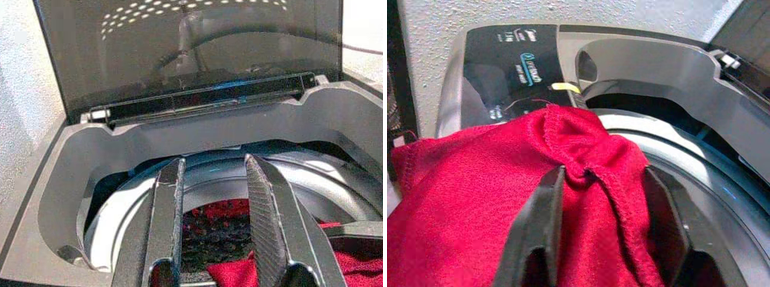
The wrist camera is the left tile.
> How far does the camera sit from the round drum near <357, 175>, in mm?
approximately 471 millimeters
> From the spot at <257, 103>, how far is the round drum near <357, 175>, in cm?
approximately 18.2 centimeters
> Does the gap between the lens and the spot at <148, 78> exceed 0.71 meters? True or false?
false
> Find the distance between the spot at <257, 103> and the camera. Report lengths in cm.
approximately 48.0 centimeters
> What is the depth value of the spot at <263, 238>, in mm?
approximately 85 millimeters
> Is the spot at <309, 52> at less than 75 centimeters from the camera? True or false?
true
